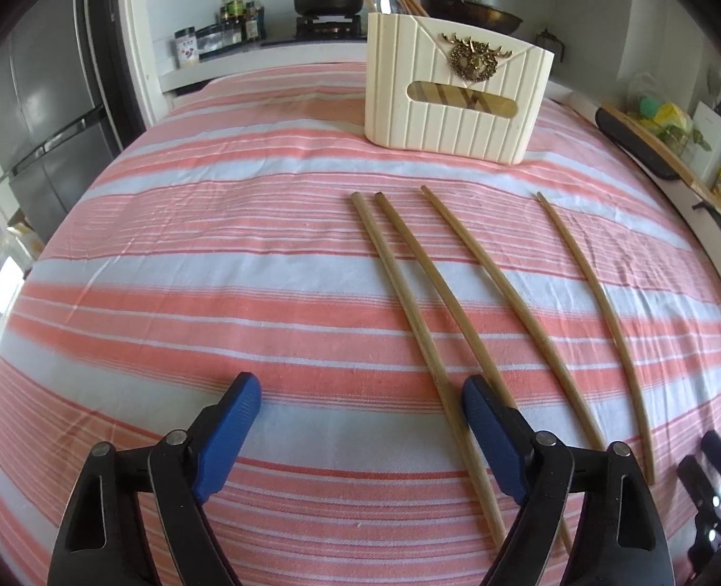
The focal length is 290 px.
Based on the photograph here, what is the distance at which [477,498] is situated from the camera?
0.286ft

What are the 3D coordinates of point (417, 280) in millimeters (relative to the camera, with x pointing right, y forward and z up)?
(29, 148, 6)

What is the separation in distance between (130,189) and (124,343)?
182 millimetres

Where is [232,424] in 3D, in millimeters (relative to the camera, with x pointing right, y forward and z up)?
(-42, 83, -43)

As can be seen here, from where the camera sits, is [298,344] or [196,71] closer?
[298,344]

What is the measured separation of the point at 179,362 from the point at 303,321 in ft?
0.212

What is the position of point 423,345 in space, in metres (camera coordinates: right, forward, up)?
(0.028, 0.126, -0.023)

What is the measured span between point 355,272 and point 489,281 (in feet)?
0.238

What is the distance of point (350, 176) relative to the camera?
20.3 cm

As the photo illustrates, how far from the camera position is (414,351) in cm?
12.6

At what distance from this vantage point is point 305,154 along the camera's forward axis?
223mm

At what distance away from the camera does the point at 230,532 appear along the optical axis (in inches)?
2.98

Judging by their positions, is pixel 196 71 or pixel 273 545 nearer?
pixel 273 545

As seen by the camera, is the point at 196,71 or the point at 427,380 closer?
the point at 427,380

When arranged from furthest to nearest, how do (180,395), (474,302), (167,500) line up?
(474,302) > (180,395) > (167,500)

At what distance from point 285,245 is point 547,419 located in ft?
0.534

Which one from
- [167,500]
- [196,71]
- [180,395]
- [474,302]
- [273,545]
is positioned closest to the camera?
[167,500]

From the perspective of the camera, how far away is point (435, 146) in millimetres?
229

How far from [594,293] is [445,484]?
0.501ft

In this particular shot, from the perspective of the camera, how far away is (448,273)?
152 millimetres

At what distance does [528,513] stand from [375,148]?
25.9 centimetres

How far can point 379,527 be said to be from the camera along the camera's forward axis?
0.082m

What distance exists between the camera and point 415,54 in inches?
6.49
